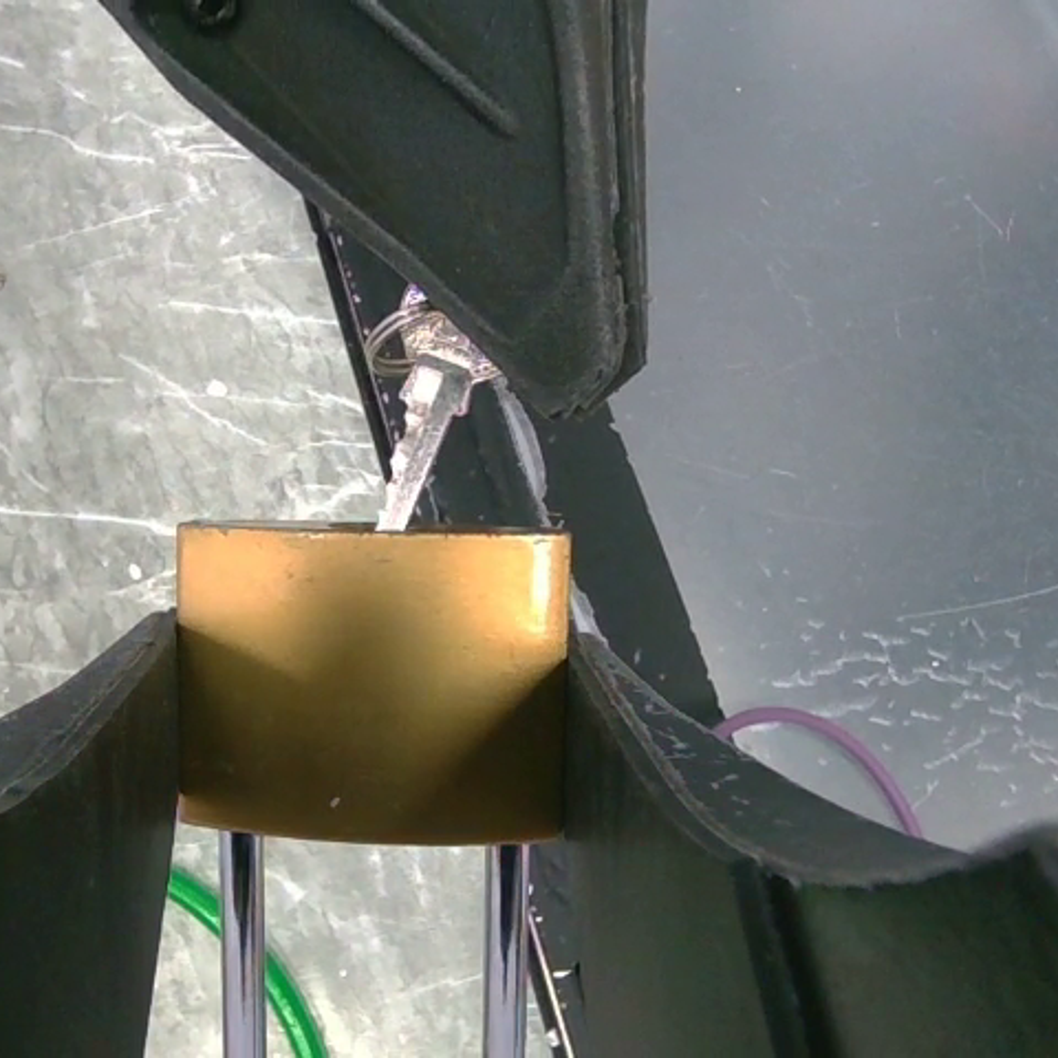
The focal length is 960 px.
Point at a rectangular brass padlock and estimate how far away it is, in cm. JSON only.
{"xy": [371, 644], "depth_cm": 13.1}
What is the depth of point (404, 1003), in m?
0.427
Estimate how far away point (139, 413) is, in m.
0.502
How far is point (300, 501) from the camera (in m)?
0.492
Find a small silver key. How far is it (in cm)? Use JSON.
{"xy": [450, 369], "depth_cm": 13.7}
